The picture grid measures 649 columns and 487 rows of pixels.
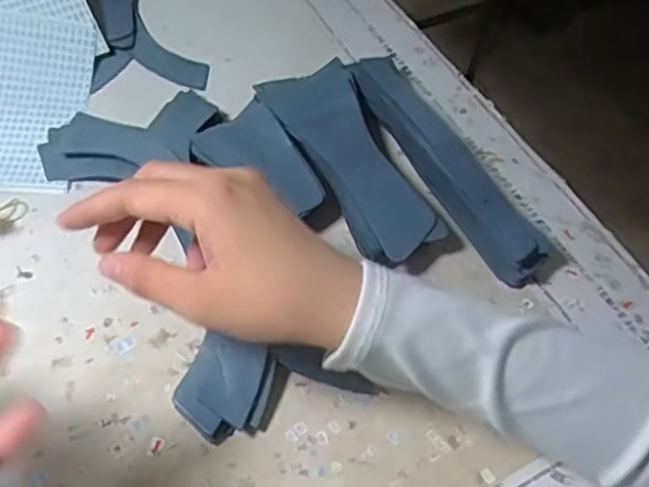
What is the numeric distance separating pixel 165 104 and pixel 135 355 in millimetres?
198

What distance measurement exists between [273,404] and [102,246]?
122mm

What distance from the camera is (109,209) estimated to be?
30.1 centimetres

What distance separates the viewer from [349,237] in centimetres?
44.1

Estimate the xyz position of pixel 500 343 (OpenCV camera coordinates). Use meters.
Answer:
(0.073, 0.042, 0.286)

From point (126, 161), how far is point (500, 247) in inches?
9.65

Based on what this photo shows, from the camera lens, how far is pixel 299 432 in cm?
36.5

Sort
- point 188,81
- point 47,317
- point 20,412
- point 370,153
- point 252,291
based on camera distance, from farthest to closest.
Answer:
point 188,81
point 370,153
point 47,317
point 20,412
point 252,291

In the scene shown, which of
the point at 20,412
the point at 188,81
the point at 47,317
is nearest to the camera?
the point at 20,412

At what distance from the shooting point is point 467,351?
28.4cm

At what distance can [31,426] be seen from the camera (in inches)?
14.04

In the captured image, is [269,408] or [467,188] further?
[467,188]

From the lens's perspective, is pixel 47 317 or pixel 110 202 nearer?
pixel 110 202

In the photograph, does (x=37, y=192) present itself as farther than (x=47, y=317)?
Yes

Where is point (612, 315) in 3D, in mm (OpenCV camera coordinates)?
(172, 43, 413)

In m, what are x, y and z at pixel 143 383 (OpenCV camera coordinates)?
(-0.099, 0.076, 0.375)

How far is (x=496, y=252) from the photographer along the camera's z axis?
0.423m

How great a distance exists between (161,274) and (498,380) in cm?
14.9

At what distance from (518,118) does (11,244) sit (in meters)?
1.476

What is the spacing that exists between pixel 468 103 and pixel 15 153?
324 mm

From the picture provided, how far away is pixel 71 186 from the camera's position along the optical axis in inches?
17.93

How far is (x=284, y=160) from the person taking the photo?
43.9cm

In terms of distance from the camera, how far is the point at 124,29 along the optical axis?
1.789ft
